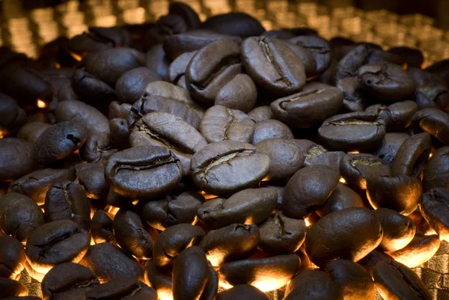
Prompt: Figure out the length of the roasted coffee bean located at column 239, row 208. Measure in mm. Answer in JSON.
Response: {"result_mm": 12}

